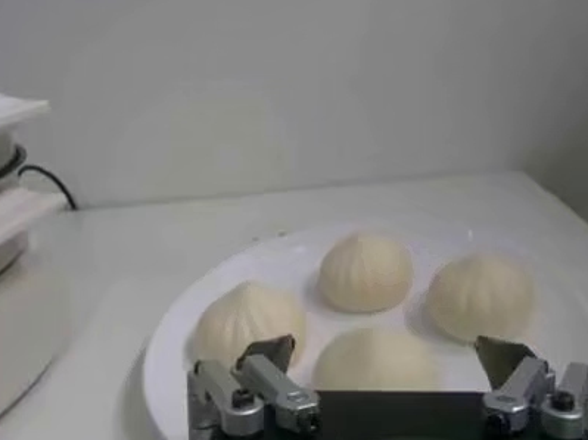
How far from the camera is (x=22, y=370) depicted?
363 mm

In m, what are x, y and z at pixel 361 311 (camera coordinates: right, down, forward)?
(0.058, 0.077, 0.400)

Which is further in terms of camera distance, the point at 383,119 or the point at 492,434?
the point at 383,119

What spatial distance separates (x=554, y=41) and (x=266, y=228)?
438 mm

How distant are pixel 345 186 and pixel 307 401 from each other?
21.51 inches

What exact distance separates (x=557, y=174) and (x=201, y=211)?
0.502 metres

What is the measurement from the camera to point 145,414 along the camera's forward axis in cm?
33.8

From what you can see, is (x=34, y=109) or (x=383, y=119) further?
(x=383, y=119)

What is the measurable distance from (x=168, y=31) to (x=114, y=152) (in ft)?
0.573

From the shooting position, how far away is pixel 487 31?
0.582 m

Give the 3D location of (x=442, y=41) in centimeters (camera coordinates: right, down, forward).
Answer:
(18.8, -22.4, 59.0)

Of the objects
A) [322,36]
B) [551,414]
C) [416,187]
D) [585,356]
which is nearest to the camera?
[551,414]

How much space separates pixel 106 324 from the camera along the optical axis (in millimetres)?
443

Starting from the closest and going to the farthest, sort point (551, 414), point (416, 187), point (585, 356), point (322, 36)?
1. point (551, 414)
2. point (585, 356)
3. point (322, 36)
4. point (416, 187)

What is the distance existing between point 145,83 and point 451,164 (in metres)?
0.414

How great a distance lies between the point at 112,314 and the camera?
457mm

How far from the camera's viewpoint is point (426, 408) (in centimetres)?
15.0

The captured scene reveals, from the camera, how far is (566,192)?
660 mm

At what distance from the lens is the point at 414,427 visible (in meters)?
0.141

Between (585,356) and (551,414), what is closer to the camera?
(551,414)

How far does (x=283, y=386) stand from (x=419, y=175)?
1.803 feet

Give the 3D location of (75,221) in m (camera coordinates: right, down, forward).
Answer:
(-0.278, 0.002, 0.669)

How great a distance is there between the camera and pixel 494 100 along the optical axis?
61.5cm
